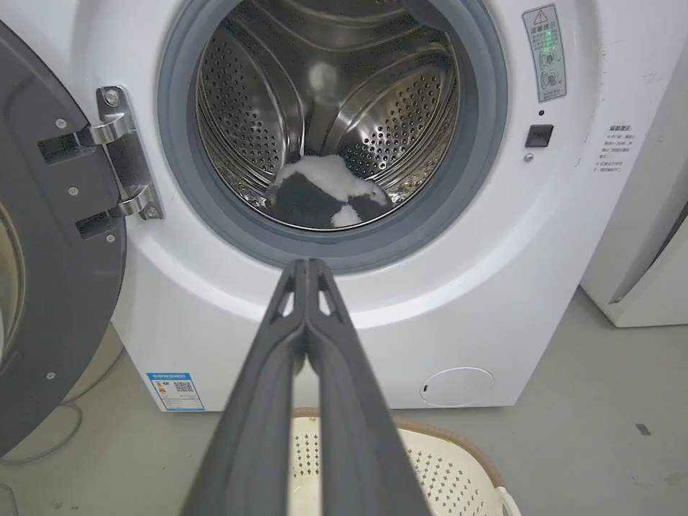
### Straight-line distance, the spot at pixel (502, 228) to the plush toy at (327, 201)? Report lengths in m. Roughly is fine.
0.28

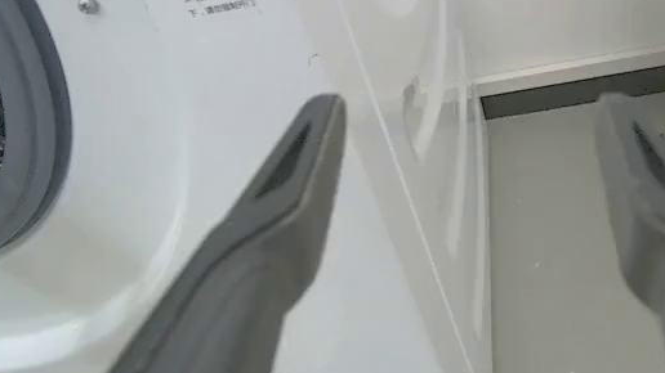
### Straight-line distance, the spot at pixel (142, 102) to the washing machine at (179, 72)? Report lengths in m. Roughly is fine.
0.05

